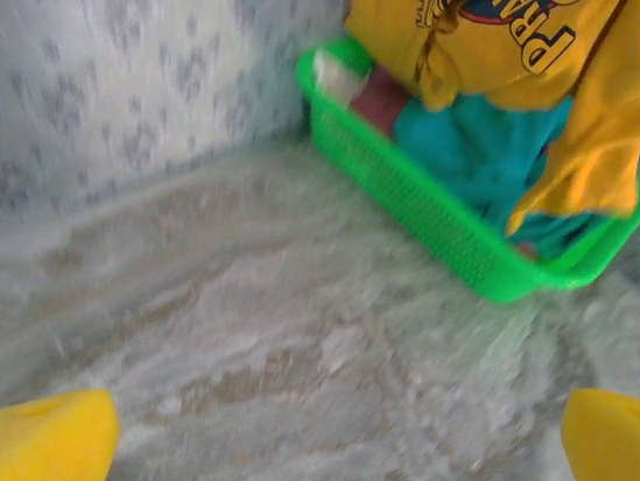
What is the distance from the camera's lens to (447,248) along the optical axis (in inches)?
17.81

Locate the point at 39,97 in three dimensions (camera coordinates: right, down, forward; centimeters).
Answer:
(-21.5, -10.9, 35.3)

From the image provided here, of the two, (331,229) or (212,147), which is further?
(212,147)

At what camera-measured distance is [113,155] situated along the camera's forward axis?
1.437ft

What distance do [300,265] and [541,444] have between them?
26.3 centimetres

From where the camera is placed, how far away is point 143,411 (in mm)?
331

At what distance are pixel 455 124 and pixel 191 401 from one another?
381mm

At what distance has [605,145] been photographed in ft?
0.974

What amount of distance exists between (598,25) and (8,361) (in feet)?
1.508

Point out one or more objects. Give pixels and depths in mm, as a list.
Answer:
- mustard t-shirt [560,68]: 286 mm
- basket [420,202]: 440 mm
- maroon t-shirt [382,97]: 519 mm
- teal t-shirt [478,150]: 495 mm

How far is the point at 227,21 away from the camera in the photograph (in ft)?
1.377

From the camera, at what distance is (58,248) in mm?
400

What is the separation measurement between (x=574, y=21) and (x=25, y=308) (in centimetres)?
44.3

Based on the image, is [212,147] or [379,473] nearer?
[379,473]

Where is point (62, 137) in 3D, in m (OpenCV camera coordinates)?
(-0.217, -0.087, 0.388)

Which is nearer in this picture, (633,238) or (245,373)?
(245,373)

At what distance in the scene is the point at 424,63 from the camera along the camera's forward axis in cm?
42.2

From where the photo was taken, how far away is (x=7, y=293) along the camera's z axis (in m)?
0.365
